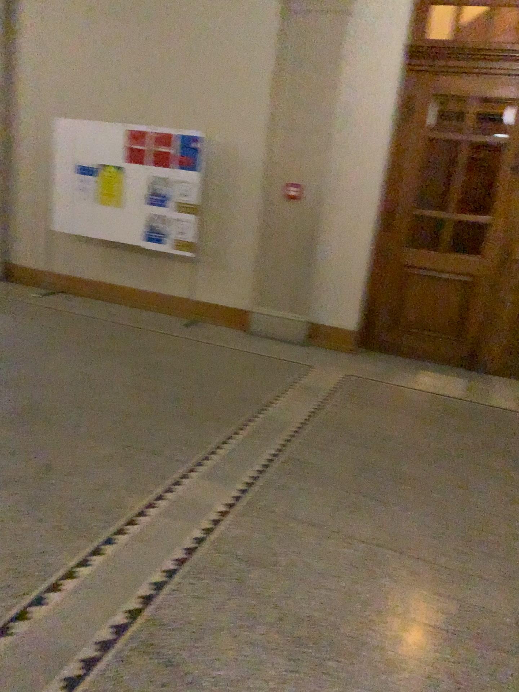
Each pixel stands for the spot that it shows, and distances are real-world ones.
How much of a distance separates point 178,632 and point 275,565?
0.52m

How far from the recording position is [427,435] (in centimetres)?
387

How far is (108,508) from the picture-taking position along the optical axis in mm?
2551

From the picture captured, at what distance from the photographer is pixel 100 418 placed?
11.4 ft

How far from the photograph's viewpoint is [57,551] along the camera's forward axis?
2223 millimetres

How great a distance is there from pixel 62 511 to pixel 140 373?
195cm

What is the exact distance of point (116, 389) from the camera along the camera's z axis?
3979 mm

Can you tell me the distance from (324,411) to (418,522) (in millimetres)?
1373

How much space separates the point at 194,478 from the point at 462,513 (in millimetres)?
1372

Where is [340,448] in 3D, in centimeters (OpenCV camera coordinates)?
(50, 67, 347)

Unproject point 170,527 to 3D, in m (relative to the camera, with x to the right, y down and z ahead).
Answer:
(-0.38, 0.82, 2.48)

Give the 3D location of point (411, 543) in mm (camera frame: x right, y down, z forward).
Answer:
(684, 920, 2570)

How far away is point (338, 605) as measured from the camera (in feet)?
6.90

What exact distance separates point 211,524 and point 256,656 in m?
0.77

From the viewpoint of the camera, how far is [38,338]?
4887 millimetres

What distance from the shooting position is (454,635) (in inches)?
79.8

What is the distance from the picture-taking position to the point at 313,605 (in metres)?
2.09

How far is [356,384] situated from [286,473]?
1.80 metres
